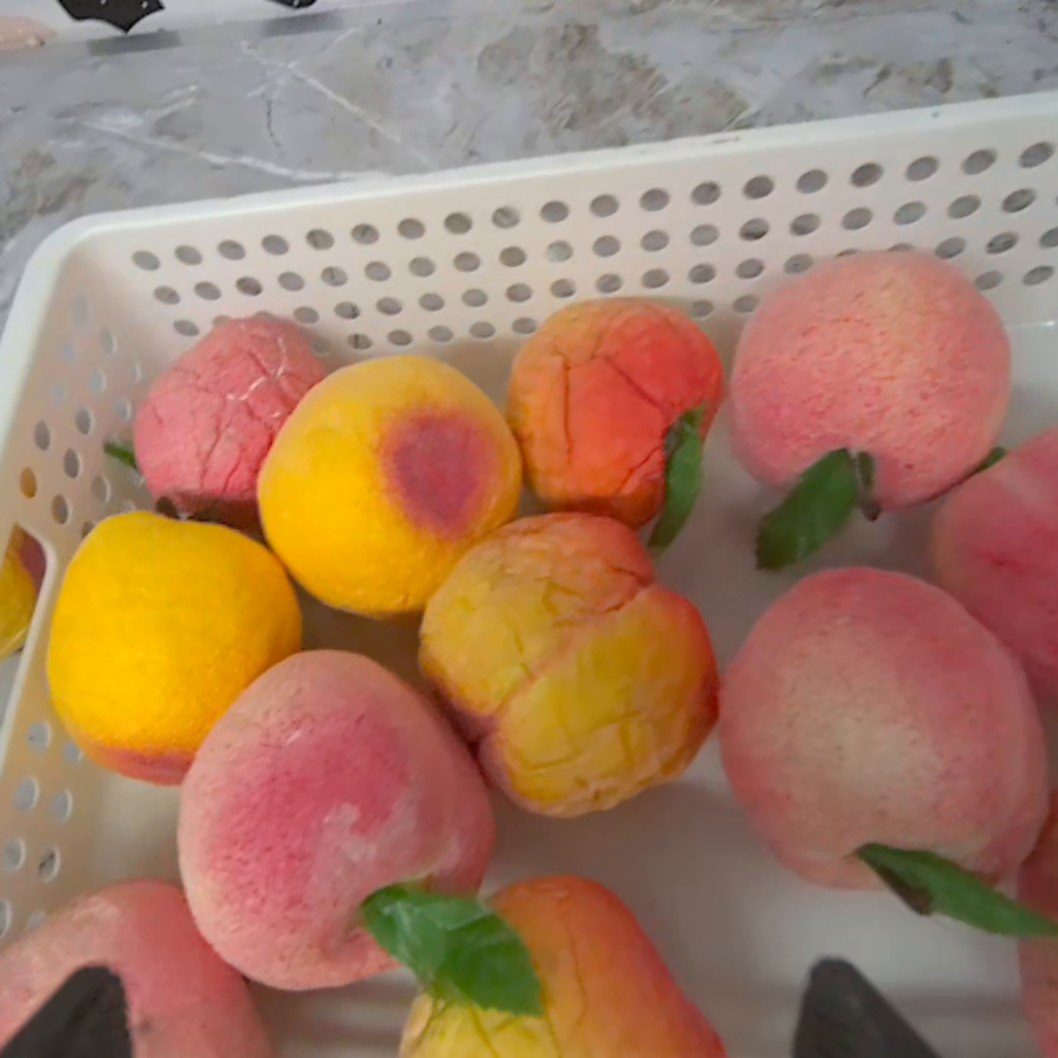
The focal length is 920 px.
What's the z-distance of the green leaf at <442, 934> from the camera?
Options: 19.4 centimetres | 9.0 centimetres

19.4 centimetres

